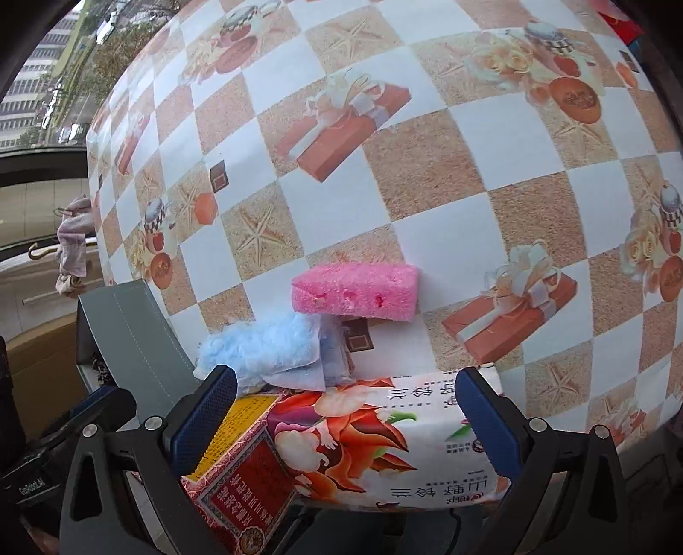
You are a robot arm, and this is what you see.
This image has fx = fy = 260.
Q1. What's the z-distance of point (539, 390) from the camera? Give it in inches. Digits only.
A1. 6

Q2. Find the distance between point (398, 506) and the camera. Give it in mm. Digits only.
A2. 140

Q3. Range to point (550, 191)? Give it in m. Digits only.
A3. 0.12

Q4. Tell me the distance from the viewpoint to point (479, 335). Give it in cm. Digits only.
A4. 16

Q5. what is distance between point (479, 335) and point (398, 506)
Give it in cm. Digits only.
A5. 14

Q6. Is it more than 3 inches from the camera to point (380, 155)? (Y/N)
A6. Y.

